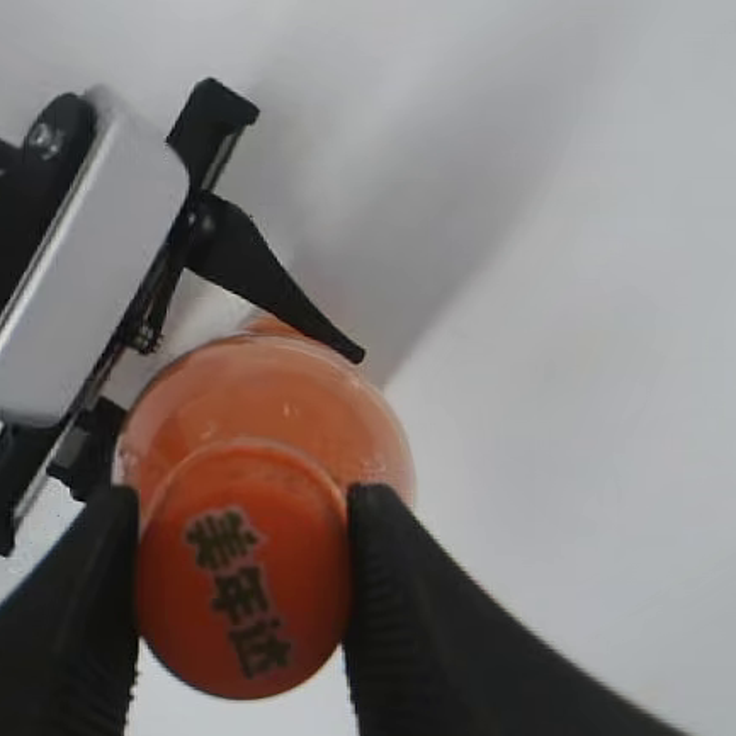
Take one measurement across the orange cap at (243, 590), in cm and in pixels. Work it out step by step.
Real span ≈ 3.3 cm
Edge pixels: (243, 442), (243, 699)
Span in pixels = 699 - 442 = 257 px
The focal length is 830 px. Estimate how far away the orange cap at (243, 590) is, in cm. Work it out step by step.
Distance = focal length · real span / span in pixels = 830 · 3.3 / 257 = 10.7 cm
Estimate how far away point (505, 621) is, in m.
0.084
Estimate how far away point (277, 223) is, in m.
0.334
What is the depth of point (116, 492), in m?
0.116
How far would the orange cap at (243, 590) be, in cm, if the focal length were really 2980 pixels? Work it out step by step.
Distance = focal length · real span / span in pixels = 2980 · 3.3 / 257 = 38.3 cm
